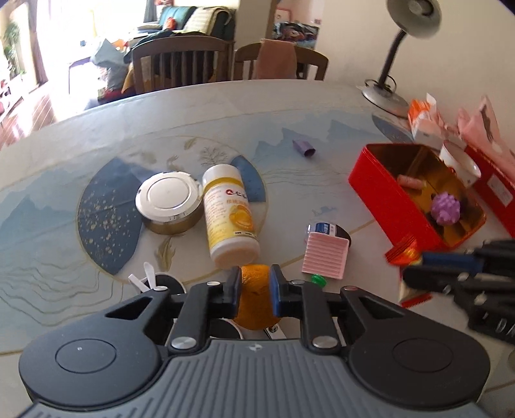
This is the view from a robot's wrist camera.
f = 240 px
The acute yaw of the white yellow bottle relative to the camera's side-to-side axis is 77°.
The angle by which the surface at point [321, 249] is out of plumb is 64°.
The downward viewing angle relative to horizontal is 49°.
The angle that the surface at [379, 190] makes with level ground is 90°.
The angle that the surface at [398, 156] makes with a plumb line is 1°.
